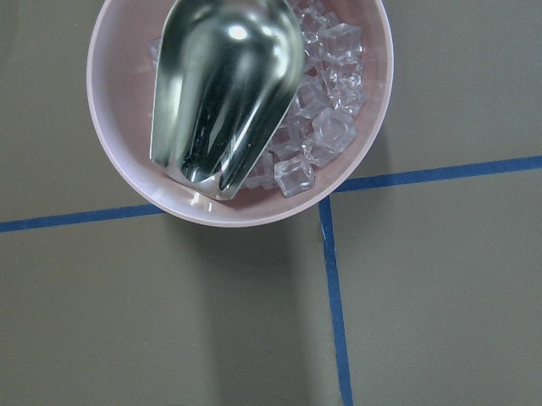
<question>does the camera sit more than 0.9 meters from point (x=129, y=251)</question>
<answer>No.</answer>
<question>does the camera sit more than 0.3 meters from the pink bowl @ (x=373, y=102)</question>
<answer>No.</answer>
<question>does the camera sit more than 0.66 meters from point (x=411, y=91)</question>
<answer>No.</answer>
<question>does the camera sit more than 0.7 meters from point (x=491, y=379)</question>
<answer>No.</answer>
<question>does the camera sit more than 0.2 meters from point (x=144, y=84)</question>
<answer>Yes.</answer>
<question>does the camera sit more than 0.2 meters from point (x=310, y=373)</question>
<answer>Yes.</answer>
